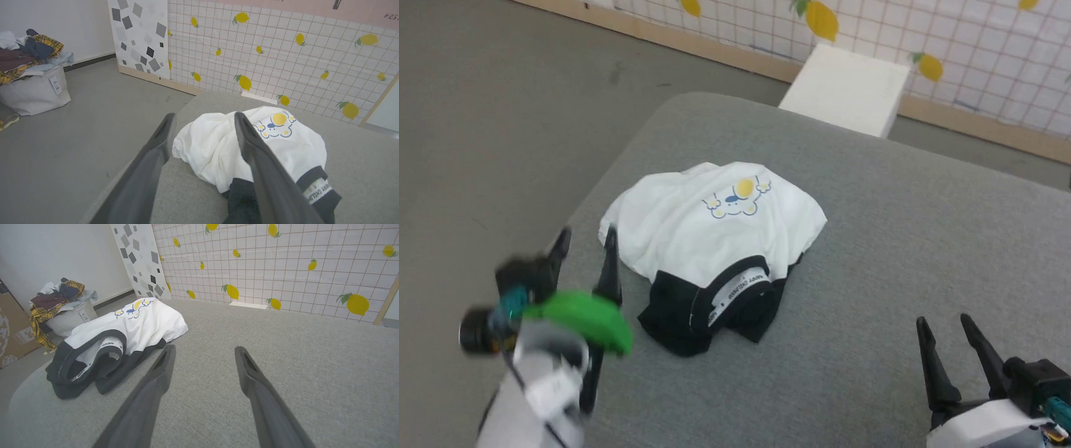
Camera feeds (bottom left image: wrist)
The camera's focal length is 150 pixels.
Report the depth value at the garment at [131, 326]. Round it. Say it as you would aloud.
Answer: Twenty-seven centimetres.
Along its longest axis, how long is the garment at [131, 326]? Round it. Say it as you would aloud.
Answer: Twenty-four centimetres.
